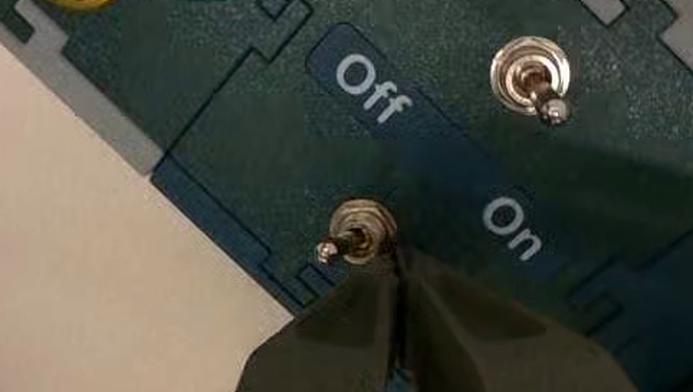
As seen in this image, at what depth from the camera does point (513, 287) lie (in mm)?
148

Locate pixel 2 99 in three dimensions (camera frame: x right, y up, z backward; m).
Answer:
(-0.152, 0.043, -0.269)

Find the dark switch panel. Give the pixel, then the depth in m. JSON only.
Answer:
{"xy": [430, 5], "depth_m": 0.131}

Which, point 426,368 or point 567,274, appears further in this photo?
point 567,274

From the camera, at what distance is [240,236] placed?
0.16 m

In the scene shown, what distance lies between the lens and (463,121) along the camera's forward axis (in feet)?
0.45

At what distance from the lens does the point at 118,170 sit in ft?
0.88

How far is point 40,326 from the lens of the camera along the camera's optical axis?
1.015 ft

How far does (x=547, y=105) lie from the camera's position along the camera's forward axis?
12.9cm

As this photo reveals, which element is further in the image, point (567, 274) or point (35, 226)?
point (35, 226)

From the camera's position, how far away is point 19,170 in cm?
28.0

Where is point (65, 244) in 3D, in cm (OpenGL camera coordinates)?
(-13.0, -2.2, -28.8)

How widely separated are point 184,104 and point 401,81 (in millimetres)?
55

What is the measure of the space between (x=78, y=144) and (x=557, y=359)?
0.24m

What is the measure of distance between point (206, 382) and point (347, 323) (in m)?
0.22

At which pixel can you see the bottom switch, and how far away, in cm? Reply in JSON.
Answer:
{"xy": [363, 229], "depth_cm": 15.0}

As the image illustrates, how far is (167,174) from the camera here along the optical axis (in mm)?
161
